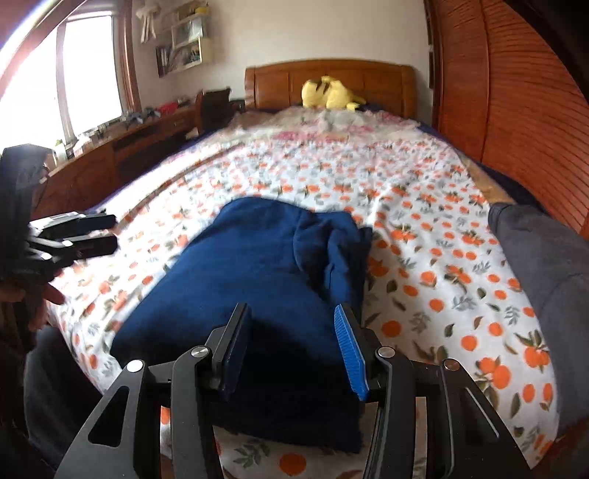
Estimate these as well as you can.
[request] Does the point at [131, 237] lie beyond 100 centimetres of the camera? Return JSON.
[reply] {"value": false}
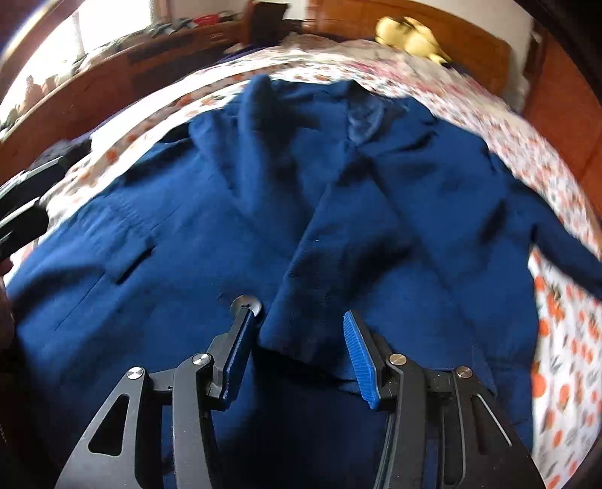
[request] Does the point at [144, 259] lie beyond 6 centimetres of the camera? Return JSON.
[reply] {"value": true}
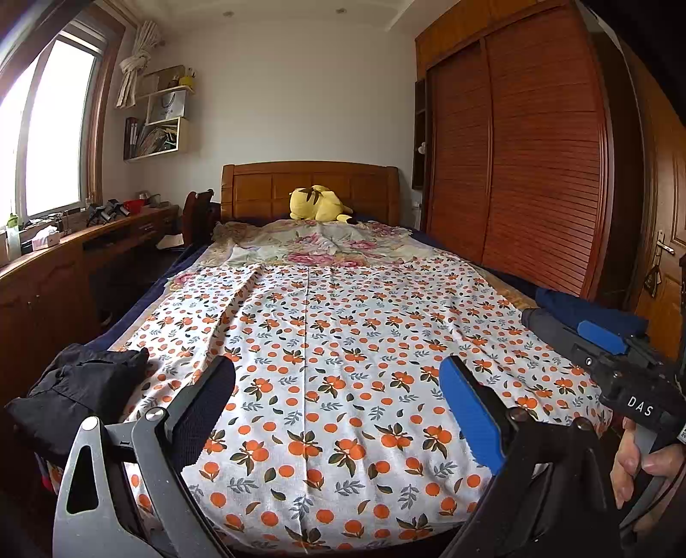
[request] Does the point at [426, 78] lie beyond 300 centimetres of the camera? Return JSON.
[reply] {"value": false}
